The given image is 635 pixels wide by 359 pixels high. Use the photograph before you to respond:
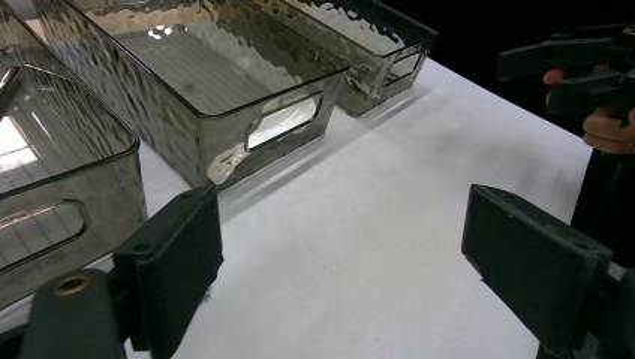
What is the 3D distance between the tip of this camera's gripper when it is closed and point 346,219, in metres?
0.15

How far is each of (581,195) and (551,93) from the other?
22.0cm

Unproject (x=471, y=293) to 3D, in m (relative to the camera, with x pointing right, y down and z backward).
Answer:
(0.116, 0.086, -0.243)

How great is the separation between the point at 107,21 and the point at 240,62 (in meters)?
0.15

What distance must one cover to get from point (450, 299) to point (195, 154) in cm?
20.7

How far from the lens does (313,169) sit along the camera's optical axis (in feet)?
0.97

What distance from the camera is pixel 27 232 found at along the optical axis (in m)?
0.19

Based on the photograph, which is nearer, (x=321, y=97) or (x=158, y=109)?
(x=158, y=109)

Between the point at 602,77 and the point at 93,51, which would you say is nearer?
the point at 602,77

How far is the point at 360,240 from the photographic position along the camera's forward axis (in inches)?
9.97

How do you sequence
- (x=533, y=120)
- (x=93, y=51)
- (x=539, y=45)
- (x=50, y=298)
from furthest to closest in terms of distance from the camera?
(x=533, y=120) → (x=539, y=45) → (x=93, y=51) → (x=50, y=298)

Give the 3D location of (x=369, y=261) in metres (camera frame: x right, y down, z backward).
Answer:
(0.038, 0.060, -0.241)

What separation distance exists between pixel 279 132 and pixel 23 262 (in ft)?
0.56

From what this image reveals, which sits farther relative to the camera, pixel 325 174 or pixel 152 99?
pixel 325 174

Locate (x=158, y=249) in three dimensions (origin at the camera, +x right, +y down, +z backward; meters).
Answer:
(-0.033, 0.014, -0.066)

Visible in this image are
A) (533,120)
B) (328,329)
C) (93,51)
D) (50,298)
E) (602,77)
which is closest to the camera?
(50,298)

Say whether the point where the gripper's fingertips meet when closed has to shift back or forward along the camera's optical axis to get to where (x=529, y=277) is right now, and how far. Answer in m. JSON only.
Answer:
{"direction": "back", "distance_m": 0.043}

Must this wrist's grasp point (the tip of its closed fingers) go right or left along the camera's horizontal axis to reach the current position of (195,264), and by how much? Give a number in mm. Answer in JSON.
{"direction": "left", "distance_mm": 41}

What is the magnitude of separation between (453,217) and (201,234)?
0.859 feet

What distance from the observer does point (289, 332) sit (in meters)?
0.19

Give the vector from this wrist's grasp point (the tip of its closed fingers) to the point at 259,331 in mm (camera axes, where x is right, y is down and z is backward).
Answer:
(-43, 81, -75)

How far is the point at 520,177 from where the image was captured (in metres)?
0.37

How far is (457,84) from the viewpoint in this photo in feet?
1.69

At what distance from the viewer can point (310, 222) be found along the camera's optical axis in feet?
0.83

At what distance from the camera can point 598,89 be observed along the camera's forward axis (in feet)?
0.73

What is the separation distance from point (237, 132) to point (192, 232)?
145 millimetres

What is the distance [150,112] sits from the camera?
0.23 m
